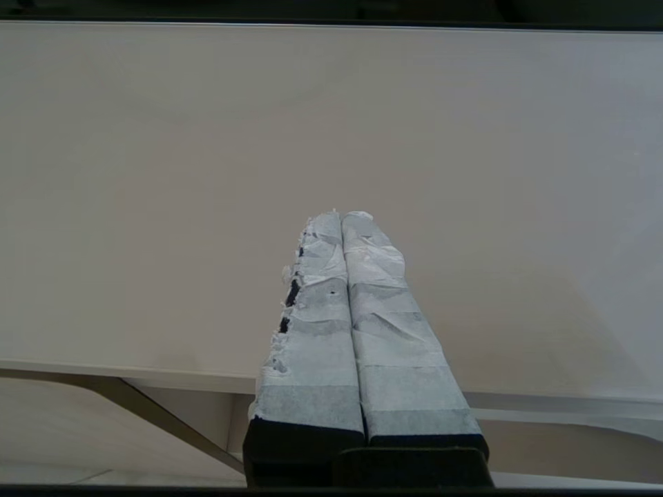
Give me the range from the camera to the spot at (56, 315). I need it in metres. Just the number.
0.214
Judging by depth only, is the spot at (162, 324) nearer to the viewer than the spot at (394, 33)?
yep
Distance, the spot at (175, 320) to the spot at (536, 112), in metres? Just the number.
0.265
